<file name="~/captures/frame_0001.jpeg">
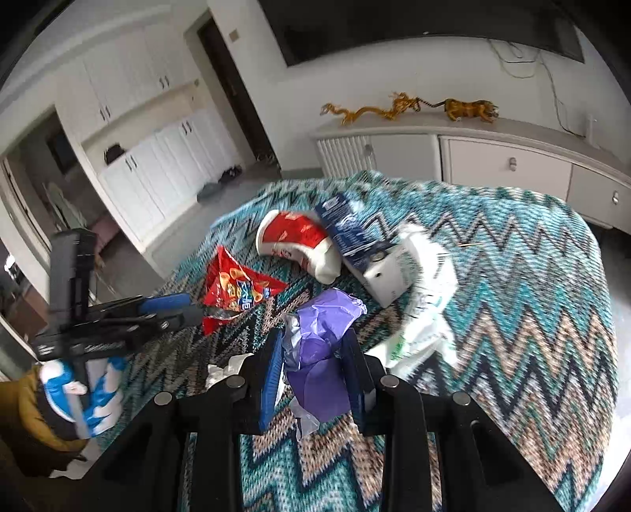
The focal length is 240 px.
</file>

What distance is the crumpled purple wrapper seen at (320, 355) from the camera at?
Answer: 0.109 m.
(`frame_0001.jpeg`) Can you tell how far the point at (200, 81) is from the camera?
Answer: 1.790 m.
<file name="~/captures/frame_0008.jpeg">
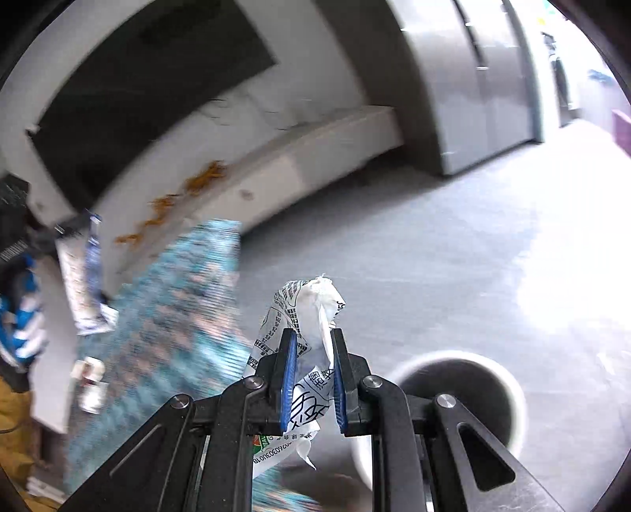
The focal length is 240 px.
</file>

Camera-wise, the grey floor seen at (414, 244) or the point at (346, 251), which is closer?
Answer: The grey floor seen at (414, 244).
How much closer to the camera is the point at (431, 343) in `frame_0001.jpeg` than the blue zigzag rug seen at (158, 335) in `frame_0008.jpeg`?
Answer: 0.166 m.
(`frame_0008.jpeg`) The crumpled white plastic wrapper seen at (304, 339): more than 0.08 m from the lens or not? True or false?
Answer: True.
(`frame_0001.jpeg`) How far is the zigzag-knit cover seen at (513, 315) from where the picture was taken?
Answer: 0.145 m.
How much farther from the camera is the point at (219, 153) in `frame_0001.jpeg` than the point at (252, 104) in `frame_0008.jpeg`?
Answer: 1.286 m.
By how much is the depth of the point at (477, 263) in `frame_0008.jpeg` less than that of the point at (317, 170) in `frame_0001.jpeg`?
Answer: 0.863 m.
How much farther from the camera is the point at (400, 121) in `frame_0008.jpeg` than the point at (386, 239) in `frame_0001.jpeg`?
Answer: 0.757 m.
